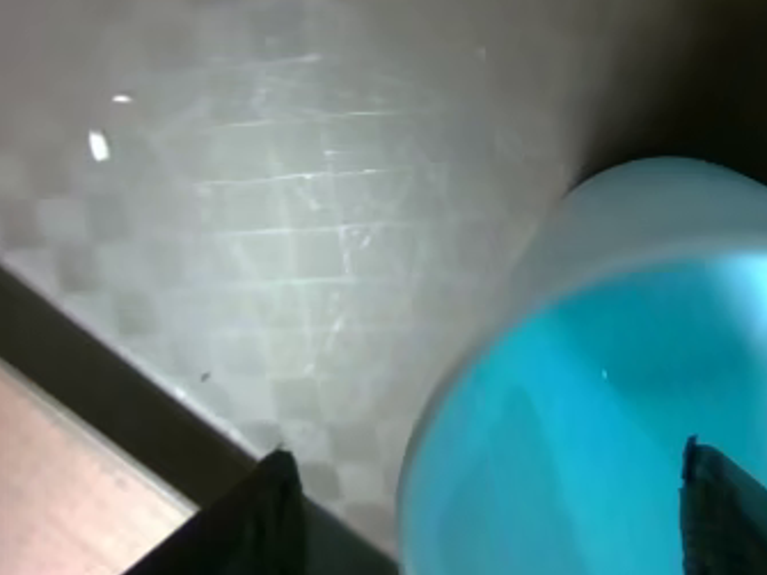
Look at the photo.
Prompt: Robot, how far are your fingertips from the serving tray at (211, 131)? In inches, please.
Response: 4 in

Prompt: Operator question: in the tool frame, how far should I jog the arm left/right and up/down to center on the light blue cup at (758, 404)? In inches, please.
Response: 2 in right, 1 in down

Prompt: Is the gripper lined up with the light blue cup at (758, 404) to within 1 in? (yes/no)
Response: no

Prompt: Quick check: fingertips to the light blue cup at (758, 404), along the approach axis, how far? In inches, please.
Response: 2 in

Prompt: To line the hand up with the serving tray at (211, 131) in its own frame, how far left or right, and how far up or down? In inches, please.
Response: 2 in left, 1 in up

